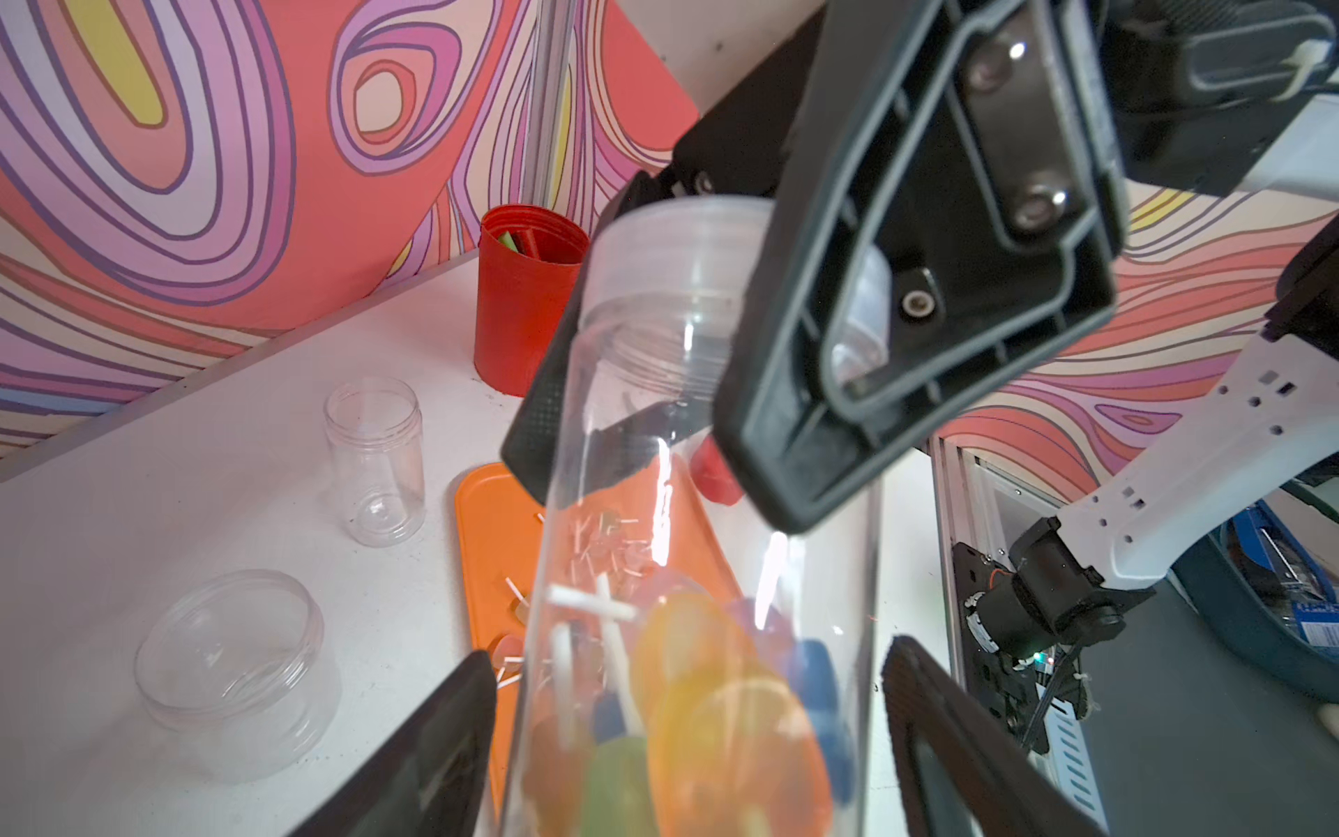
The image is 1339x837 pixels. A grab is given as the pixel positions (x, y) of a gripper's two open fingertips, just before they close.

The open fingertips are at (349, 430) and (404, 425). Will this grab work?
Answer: No

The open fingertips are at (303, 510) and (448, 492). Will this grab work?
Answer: No

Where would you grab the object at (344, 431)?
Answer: [[310, 448], [437, 431]]

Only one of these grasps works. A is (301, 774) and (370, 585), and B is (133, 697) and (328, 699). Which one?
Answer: B

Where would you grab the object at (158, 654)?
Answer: [[126, 745], [339, 601]]

